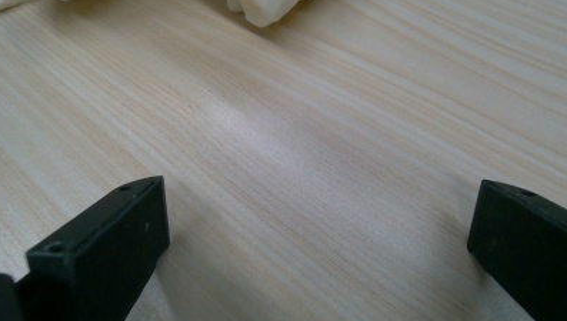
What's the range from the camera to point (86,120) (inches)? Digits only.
4.6
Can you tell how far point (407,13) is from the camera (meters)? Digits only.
0.145
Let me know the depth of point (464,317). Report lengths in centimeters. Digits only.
8.6
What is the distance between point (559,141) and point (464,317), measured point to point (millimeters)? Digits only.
77
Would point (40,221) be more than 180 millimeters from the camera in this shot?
No
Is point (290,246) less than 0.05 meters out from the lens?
No
